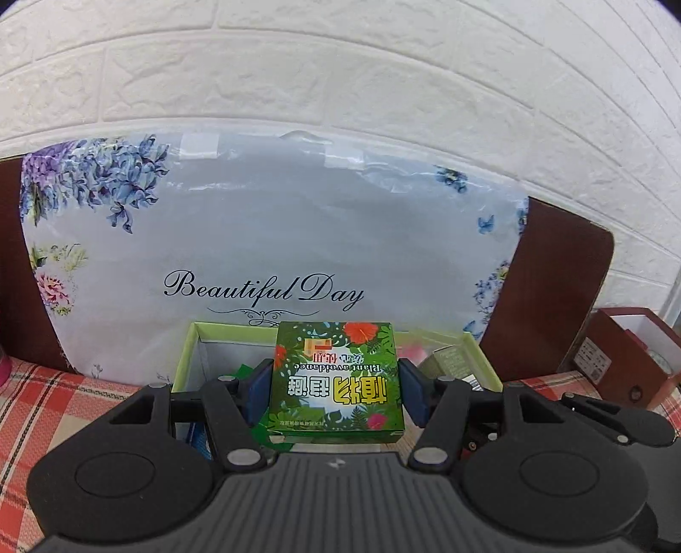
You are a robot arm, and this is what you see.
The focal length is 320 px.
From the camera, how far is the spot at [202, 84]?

19.1 centimetres.

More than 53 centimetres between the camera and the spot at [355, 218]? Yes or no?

No.

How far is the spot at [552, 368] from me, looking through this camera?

40.5 centimetres.

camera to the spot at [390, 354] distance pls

14.0 centimetres.

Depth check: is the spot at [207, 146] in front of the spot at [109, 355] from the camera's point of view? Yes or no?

Yes.

